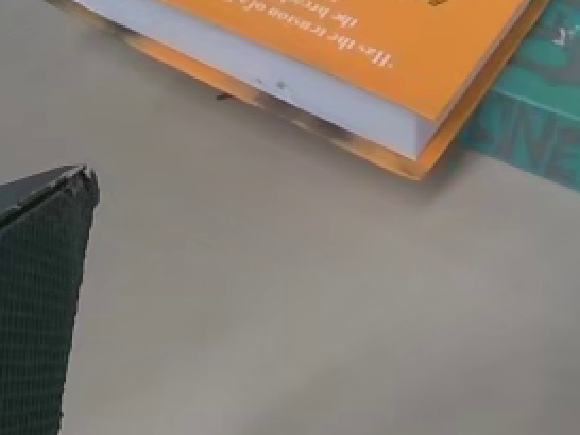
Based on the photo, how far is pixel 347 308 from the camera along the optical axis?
0.246 metres

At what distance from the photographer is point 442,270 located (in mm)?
251

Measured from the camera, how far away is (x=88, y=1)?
28.1cm

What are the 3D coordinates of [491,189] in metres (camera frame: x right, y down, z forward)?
(0.066, -0.009, 0.267)

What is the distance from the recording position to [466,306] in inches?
9.56

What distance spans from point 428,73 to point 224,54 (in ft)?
0.217

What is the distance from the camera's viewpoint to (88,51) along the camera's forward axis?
32.4 cm

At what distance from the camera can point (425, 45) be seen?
0.232m

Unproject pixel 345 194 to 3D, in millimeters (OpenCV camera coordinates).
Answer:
(19, -8, 272)

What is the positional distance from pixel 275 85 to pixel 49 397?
175mm

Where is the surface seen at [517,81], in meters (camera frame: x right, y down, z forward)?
(0.072, -0.042, 0.255)

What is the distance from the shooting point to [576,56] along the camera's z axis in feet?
0.851

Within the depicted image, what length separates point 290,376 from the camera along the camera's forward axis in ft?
0.771

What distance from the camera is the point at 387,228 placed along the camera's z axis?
0.859 feet

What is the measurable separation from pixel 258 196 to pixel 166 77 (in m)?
0.070
